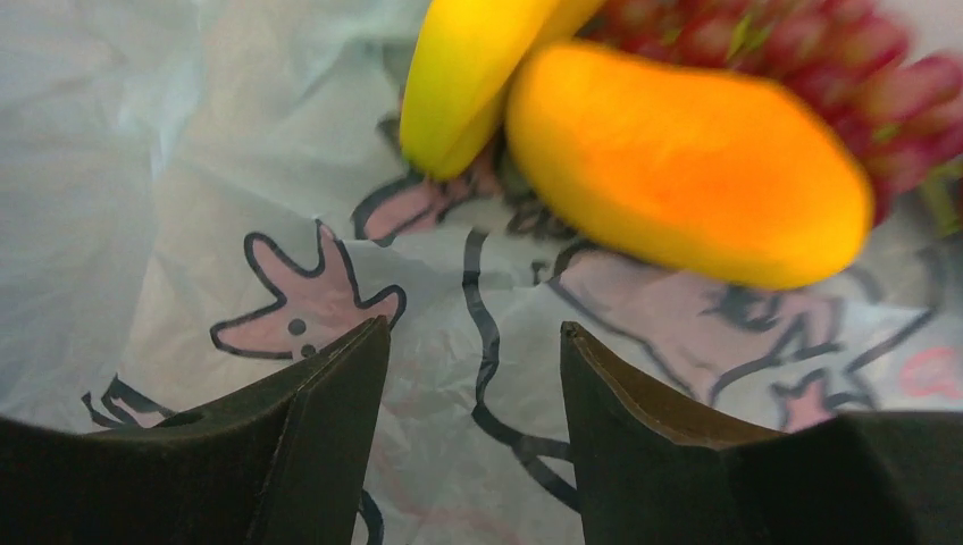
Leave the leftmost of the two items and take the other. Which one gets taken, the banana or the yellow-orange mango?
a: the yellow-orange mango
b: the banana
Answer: a
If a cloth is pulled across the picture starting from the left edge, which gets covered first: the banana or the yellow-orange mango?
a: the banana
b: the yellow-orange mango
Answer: a
